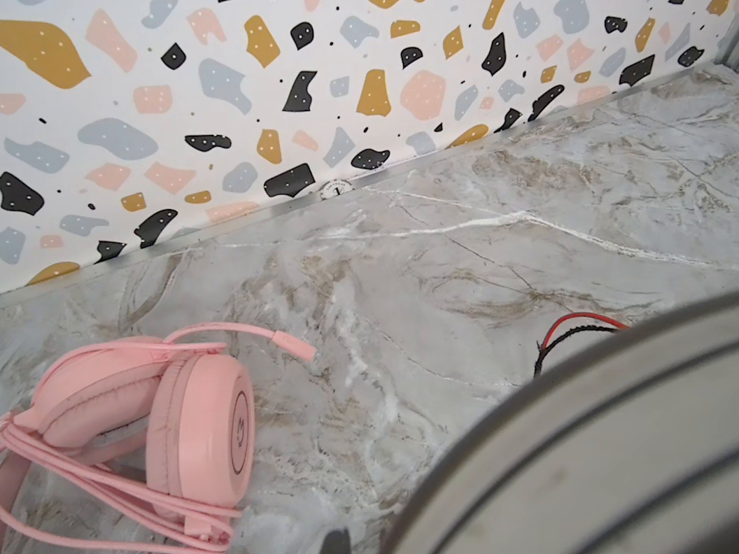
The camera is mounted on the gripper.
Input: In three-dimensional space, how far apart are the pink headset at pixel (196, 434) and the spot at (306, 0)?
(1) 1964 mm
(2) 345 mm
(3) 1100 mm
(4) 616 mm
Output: (2)
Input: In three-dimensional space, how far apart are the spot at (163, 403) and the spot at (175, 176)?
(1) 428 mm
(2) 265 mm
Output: (2)
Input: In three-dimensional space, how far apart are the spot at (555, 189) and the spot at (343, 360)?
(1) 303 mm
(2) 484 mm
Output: (1)
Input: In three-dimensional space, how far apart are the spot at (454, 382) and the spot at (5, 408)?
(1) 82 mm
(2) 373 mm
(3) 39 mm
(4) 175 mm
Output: (2)
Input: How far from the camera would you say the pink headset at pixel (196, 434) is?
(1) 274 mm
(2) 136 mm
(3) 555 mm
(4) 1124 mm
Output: (1)
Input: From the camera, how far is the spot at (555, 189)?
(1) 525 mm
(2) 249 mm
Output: (1)
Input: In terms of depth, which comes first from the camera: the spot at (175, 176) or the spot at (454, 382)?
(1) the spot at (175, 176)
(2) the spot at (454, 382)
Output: (2)
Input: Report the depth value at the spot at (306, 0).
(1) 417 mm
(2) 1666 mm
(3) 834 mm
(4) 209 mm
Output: (1)
